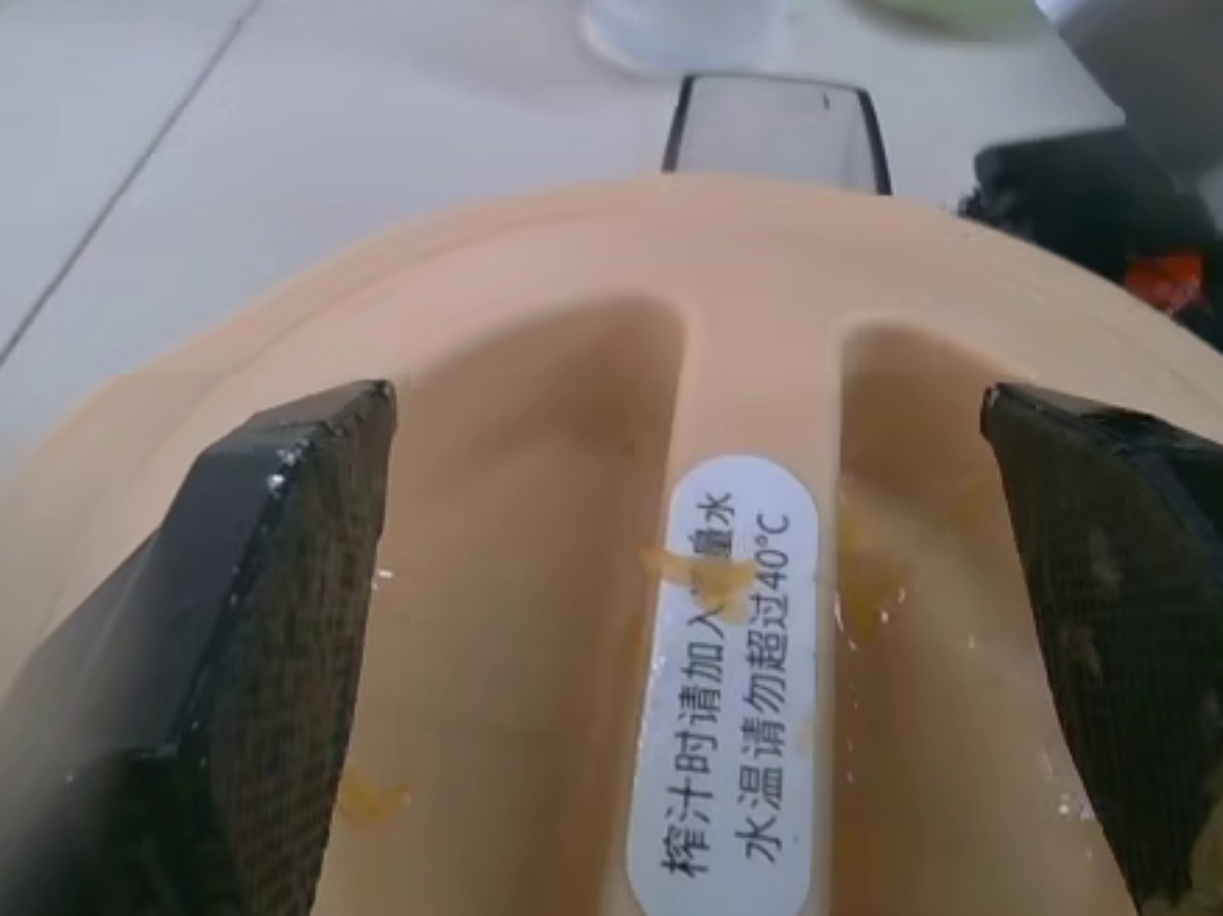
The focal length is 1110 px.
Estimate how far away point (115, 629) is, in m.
0.063
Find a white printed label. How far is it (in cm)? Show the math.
Position in the image: (721, 819)
Opposite edges: (646, 699), (816, 712)
Span in the image = √((816 - 646)² + (712 - 699)²) = 170 px
Actual span ≈ 1.3 cm
Depth = focal length · actual span / span in the image = 1110 · 1.3 / 170 = 8.5 cm
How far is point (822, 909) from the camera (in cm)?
7.8
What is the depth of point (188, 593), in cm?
6.4
